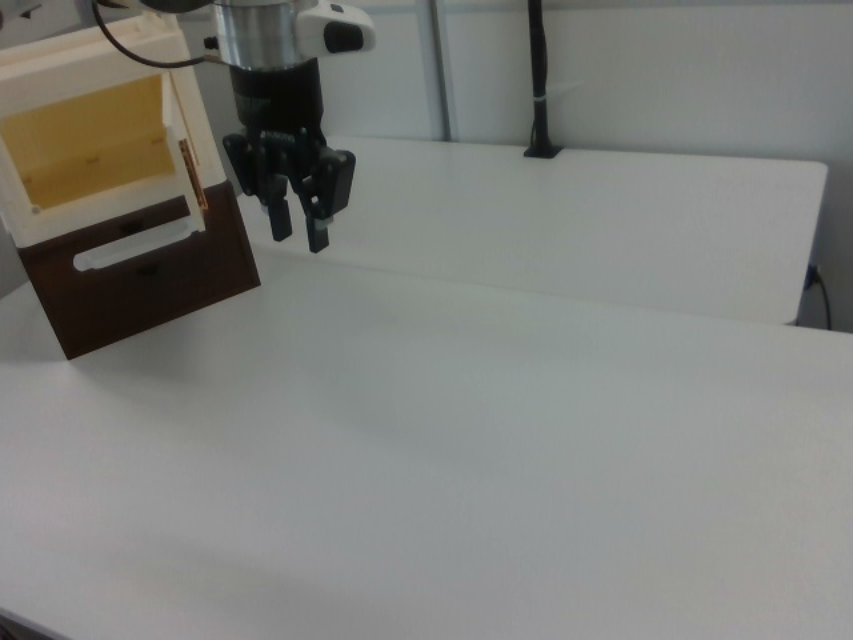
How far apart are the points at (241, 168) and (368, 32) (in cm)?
18.6
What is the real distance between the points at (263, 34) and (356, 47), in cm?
7.8
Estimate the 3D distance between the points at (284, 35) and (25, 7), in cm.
19.2
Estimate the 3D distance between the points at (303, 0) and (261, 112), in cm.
9.7
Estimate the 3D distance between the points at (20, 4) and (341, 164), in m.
0.270
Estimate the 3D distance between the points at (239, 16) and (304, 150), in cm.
12.3
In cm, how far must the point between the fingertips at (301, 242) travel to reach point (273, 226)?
3.1
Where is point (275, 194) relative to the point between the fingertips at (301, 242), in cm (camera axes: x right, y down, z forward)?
-2.4, -4.5, -1.3
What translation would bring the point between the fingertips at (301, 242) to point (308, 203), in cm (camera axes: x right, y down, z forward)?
1.4, -3.1, -5.0
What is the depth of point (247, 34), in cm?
64.4
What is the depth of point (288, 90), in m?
0.676
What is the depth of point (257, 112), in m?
0.687
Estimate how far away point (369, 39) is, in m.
0.674
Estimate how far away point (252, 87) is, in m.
0.675
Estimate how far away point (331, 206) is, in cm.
72.7
